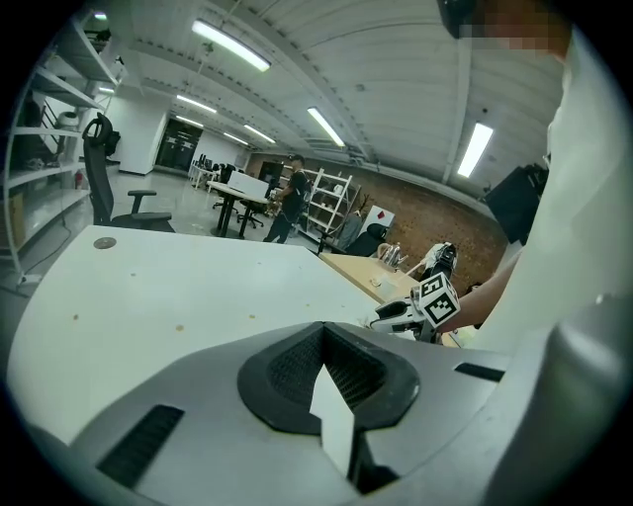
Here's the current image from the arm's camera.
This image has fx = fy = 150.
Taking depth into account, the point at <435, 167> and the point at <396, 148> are ninety-seven centimetres apart.
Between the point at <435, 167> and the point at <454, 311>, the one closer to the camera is the point at <454, 311>.
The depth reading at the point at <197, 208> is two hundred seventy-one centimetres.
